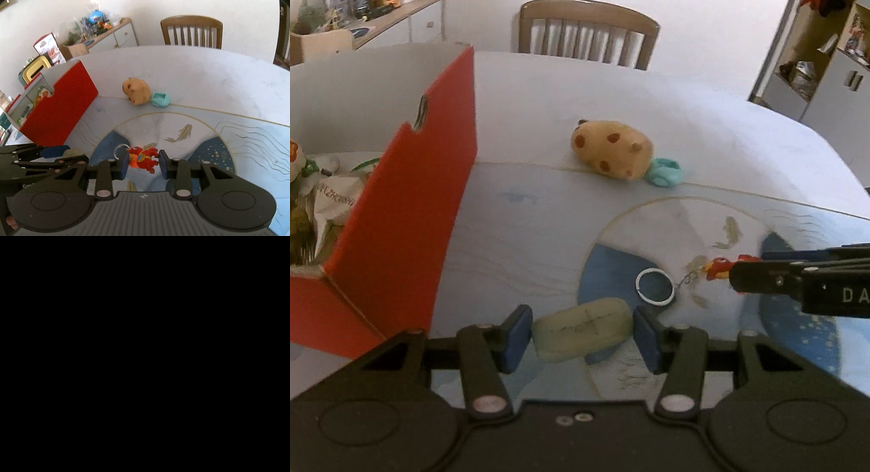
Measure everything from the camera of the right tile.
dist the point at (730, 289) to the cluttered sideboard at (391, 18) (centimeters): 92
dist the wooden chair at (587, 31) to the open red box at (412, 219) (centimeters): 103
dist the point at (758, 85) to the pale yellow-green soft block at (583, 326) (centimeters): 327
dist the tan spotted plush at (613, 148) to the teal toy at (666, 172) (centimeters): 6
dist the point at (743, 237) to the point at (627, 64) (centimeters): 93
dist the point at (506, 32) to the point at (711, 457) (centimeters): 123
